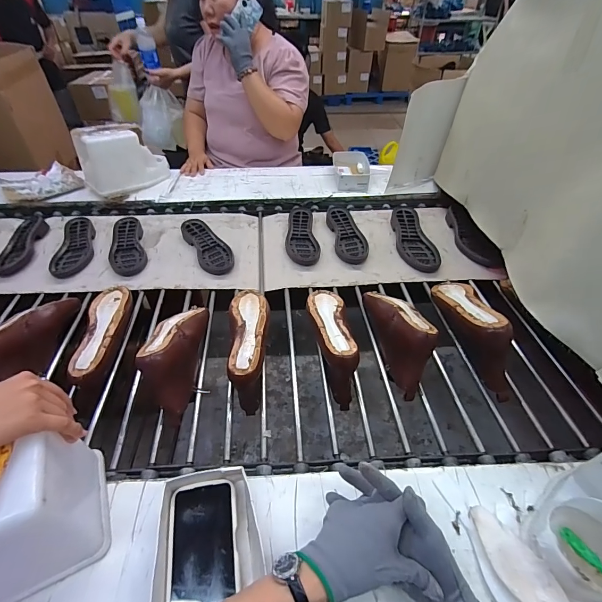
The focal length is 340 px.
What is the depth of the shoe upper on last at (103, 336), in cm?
68.2
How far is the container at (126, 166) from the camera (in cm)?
109.6
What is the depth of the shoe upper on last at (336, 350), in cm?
69.3
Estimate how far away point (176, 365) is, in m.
0.597
